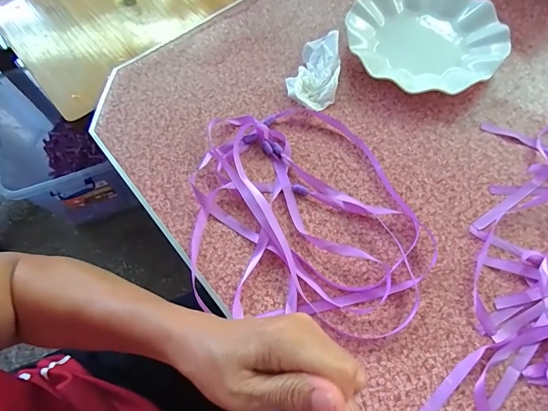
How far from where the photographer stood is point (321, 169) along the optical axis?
0.38 m

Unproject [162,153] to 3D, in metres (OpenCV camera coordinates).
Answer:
(-0.122, -0.056, 0.406)

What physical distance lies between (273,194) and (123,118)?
0.21m

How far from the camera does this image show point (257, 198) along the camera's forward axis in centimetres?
35.0

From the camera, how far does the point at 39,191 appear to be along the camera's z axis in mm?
991

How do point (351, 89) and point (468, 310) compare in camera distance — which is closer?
point (468, 310)

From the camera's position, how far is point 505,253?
0.31 meters

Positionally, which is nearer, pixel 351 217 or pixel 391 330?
pixel 391 330

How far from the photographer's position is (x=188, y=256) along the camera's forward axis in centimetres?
34.4

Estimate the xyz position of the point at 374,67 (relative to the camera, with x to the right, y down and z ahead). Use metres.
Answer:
(0.116, -0.157, 0.402)

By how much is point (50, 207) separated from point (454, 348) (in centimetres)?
118.1

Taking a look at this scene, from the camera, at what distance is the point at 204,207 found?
365mm

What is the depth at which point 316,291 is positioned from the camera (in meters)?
0.32

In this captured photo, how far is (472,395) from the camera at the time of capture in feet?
0.87

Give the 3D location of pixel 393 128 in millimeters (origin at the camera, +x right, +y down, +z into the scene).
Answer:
(135, -85, 389)

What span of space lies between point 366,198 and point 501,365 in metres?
0.19

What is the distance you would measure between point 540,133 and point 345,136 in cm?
21.2

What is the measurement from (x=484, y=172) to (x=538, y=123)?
9.6 cm

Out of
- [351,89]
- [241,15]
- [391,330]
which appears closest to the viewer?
[391,330]

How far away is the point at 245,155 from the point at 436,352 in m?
0.27

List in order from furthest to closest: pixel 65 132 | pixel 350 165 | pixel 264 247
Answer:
pixel 65 132 → pixel 350 165 → pixel 264 247

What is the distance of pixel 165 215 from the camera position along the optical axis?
0.37 meters

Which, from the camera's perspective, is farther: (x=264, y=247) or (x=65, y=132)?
(x=65, y=132)
